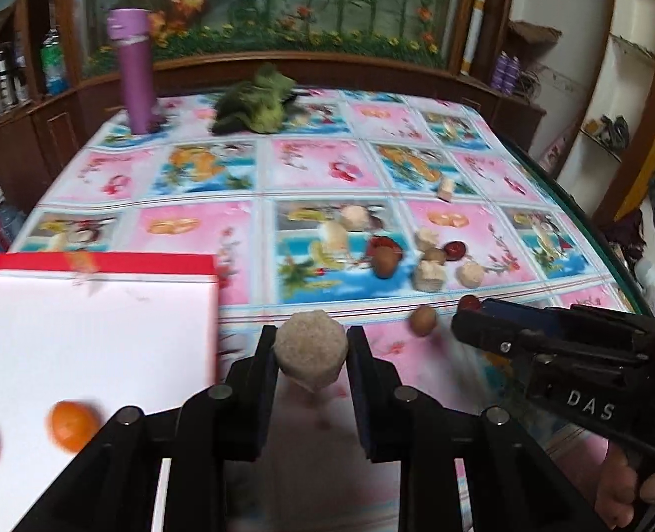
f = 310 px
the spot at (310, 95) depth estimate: 519 mm
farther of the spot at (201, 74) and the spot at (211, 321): the spot at (201, 74)
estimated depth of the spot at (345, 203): 310 mm
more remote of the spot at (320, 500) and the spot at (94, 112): the spot at (94, 112)
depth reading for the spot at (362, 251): 269 mm
